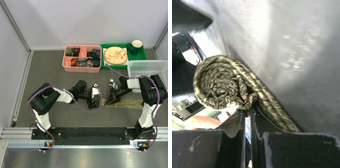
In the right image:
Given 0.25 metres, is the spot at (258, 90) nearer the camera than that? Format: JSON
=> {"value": true}
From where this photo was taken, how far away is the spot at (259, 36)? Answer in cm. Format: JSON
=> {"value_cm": 7}
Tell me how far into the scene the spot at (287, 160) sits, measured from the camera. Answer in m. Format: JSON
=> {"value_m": 0.03}
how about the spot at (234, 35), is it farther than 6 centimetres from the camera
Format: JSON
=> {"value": true}
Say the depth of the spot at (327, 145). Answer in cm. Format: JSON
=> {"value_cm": 3}
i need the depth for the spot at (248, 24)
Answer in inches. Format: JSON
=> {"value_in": 3}
